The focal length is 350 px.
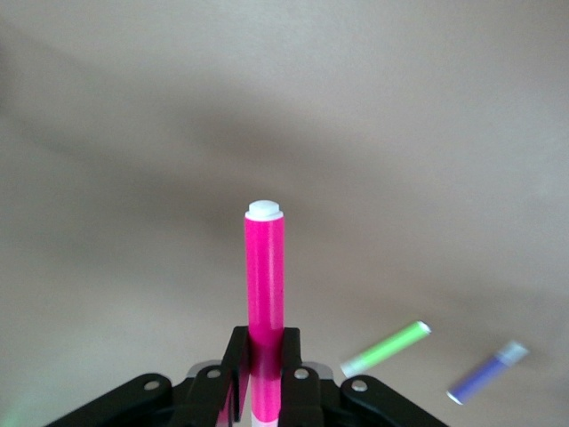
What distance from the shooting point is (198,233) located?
375mm

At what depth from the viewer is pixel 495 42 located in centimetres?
30.0

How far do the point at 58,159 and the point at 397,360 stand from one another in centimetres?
48.2

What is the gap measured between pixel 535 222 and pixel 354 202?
21.3cm

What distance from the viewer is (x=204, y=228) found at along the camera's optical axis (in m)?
0.372

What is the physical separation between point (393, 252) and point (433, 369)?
0.224 m

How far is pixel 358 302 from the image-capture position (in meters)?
0.432

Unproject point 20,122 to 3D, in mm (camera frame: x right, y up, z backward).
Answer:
(-240, 86, -308)

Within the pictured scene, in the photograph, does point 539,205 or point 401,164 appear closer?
point 401,164

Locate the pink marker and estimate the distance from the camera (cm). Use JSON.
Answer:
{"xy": [266, 285], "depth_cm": 13.5}

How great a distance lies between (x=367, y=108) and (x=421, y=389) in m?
0.430

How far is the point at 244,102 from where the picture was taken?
0.314 m

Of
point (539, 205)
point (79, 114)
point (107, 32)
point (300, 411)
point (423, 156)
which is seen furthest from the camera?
point (539, 205)

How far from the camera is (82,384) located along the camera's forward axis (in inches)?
18.79

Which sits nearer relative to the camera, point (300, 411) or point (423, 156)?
point (300, 411)

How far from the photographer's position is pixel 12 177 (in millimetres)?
332

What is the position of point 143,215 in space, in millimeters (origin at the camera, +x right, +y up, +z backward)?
(-151, 2, -361)

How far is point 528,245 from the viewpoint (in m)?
0.402
